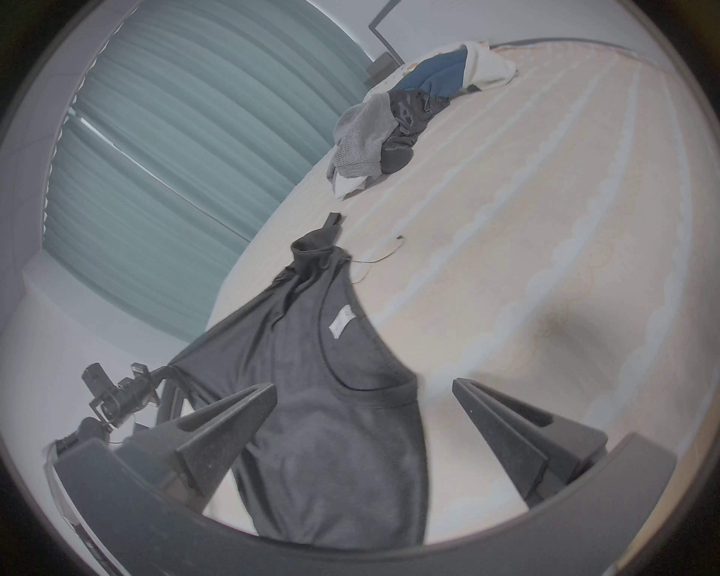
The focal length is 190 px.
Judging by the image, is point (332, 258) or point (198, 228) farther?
point (198, 228)

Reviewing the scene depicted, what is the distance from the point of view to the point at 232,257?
1490 mm

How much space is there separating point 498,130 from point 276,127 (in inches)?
57.32

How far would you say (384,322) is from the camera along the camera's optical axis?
0.535 ft

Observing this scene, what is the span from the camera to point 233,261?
1.52 m

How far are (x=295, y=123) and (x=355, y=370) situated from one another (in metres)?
1.57

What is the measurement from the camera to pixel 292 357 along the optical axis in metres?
0.22

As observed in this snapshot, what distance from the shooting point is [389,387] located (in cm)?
12.6

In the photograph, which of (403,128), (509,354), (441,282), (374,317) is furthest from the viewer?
(403,128)

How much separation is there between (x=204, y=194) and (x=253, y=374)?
5.114 feet

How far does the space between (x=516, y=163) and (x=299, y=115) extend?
1.50 meters

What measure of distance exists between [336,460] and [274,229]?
31.71 inches

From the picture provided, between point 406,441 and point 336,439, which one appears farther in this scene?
point 336,439

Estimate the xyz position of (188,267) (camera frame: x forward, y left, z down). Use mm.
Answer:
(1388, 1534, -186)

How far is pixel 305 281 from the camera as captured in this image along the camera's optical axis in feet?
0.90

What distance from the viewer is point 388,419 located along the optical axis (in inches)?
4.44

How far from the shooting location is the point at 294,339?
0.768 feet

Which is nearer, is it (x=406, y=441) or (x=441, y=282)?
(x=406, y=441)

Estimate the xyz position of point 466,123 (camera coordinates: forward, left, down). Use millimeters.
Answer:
(226, -170, -262)

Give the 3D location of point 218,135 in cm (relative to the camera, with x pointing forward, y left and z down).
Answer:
(92.6, 96.8, -104.6)

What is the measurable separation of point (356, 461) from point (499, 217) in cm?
21.8

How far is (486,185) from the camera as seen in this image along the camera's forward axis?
155 millimetres

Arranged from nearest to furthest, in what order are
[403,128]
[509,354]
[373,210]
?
[509,354]
[373,210]
[403,128]
